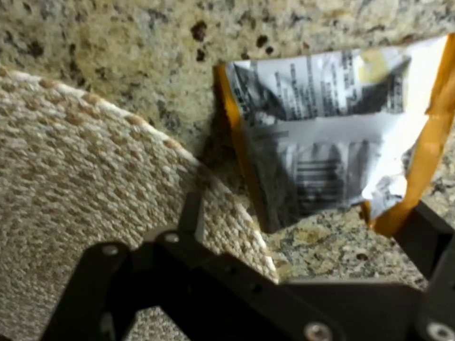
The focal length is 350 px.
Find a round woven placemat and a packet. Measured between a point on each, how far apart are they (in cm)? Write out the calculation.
Round woven placemat: pixel (47, 189), depth ≈ 24.3 cm
Packet: pixel (327, 137), depth ≈ 15.0 cm
Difference across the image ≈ 17.3 cm
Depth difference = 24.3 − 15.0 = 9.3 cm
Distance = √(difference across the image² + depth difference²) = √(17.3² + 9.3²) = 19.6 cm
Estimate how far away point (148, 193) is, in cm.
22.9
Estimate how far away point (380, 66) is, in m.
0.148
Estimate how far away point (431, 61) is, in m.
0.145
